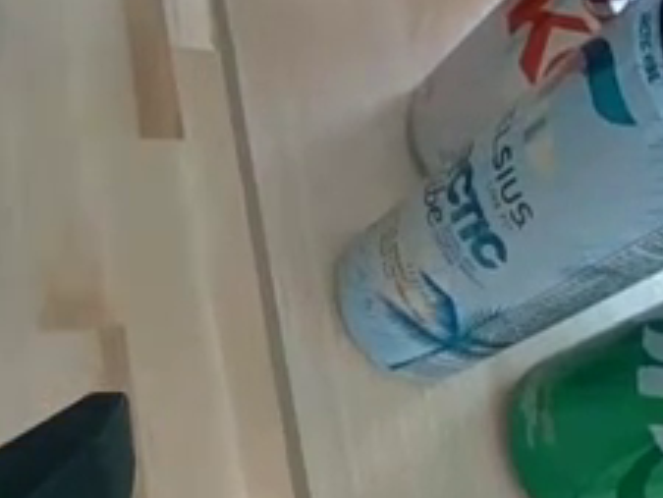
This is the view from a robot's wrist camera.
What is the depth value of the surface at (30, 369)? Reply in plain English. The camera depth at the surface at (30, 369) is 413 millimeters.
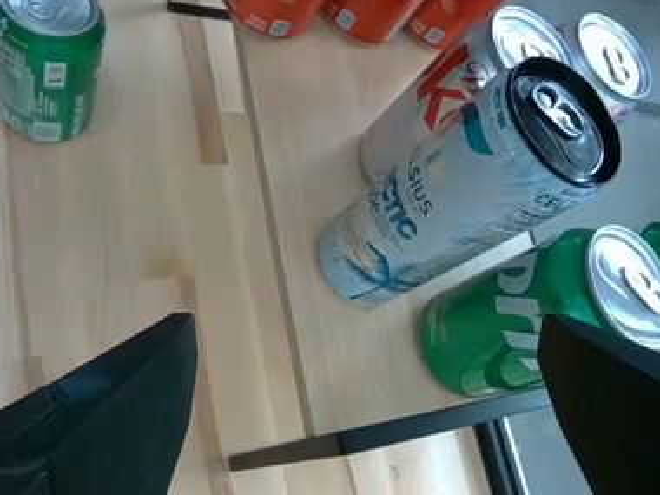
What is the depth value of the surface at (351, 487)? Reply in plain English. The camera depth at the surface at (351, 487) is 433 millimeters.
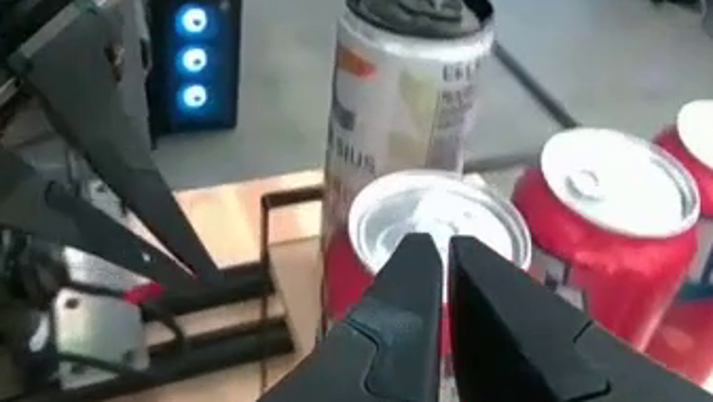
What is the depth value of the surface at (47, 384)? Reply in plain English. The camera depth at the surface at (47, 384) is 430 millimeters.
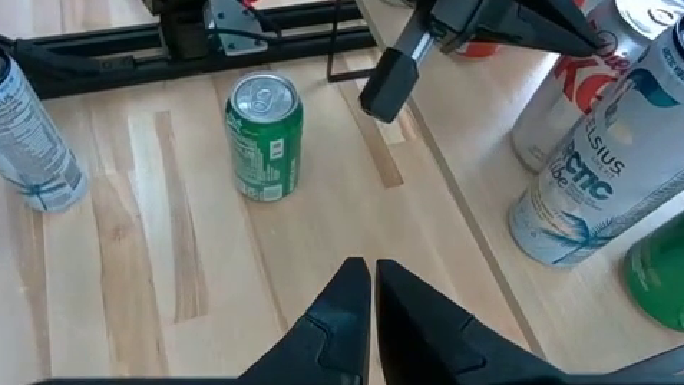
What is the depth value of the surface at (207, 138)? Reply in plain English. The camera depth at the surface at (207, 138) is 497 millimeters.
